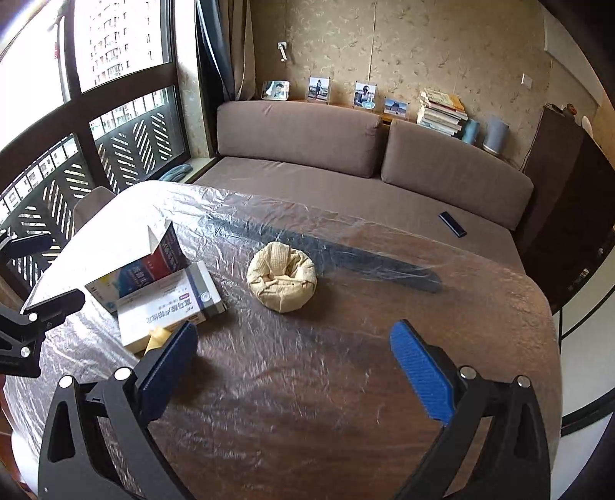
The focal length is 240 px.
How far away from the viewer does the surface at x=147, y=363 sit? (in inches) 2.7
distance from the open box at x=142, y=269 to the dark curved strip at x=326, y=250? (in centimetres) 17.3
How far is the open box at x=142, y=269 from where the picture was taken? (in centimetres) 17.1
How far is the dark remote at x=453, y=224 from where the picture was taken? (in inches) 37.7
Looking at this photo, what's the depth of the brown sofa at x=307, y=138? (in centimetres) 110.7
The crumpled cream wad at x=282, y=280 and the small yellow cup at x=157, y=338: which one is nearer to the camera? small yellow cup
